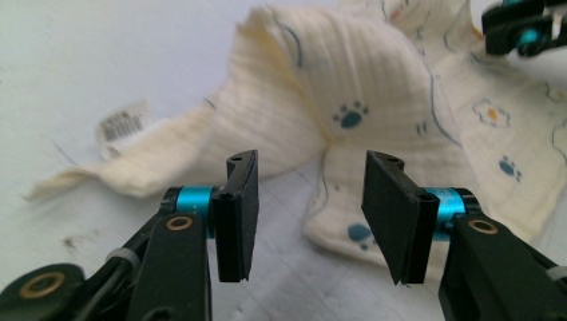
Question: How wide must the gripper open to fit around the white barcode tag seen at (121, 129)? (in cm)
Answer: 3.1 centimeters

